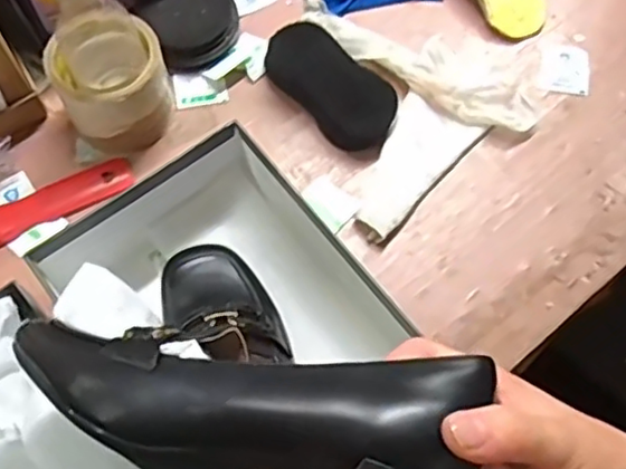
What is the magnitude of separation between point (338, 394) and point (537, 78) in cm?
44.0

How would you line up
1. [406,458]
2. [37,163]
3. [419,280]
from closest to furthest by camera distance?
[406,458], [419,280], [37,163]

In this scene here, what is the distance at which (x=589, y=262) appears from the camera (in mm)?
572

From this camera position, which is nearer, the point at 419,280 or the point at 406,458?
the point at 406,458

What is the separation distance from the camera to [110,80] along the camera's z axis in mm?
592

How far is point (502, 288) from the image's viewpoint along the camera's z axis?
1.851 feet

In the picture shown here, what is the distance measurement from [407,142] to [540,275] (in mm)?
153

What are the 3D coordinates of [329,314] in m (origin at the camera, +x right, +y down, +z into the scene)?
(0.012, 0.060, 0.537)

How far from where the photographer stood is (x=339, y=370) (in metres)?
0.312

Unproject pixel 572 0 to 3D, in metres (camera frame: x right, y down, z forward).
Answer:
(0.250, -0.226, 0.677)

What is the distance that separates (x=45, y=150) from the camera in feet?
2.048

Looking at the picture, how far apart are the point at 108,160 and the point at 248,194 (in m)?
0.128

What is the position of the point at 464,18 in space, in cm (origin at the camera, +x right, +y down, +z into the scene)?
(14.5, -20.7, 67.2)

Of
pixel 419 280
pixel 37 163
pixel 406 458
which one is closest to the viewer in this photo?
pixel 406 458

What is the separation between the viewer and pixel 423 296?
22.05 inches

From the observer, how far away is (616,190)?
0.597 metres

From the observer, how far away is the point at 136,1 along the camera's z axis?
64.1 cm

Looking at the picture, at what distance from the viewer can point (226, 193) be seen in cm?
56.9

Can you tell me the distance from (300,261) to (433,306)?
0.359ft

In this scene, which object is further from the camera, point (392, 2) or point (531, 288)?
point (392, 2)

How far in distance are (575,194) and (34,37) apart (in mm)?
483

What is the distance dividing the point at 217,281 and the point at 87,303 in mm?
93
